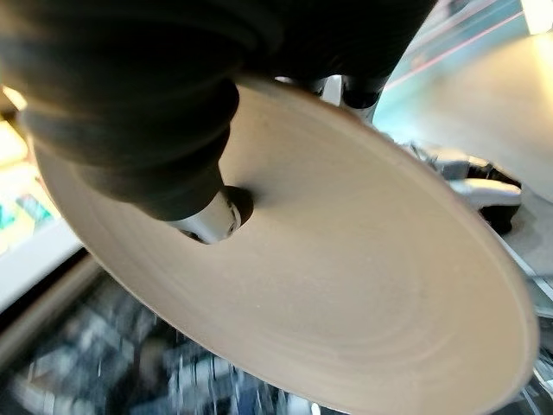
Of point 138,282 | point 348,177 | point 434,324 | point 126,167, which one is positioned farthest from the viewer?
point 138,282

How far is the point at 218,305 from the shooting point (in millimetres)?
219

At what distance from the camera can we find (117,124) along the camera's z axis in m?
0.052

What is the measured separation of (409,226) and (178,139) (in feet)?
0.258

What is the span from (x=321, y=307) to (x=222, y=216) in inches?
4.16

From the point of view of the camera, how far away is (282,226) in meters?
0.142

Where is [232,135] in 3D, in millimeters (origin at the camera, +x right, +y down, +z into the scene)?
(-12, -33, 104)

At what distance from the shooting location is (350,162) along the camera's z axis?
0.083m

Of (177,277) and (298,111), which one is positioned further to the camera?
(177,277)

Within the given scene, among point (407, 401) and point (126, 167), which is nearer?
point (126, 167)

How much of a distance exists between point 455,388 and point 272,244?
11.1cm

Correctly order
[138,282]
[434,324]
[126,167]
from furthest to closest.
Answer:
[138,282]
[434,324]
[126,167]

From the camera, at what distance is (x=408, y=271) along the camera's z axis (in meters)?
0.115

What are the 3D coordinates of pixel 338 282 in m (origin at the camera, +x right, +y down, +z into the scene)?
(0.041, 0.034, 0.151)

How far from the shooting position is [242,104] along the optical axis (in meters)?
0.088

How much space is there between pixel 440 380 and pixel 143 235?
189 mm

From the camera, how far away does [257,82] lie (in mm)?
67

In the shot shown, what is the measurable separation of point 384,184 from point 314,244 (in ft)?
0.207

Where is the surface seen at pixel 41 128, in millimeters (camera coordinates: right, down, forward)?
(-44, -18, 54)

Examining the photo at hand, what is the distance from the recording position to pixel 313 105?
0.064 meters

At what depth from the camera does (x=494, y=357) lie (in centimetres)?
10.2

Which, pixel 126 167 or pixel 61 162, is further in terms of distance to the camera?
pixel 61 162

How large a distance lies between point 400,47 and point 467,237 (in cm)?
5.8
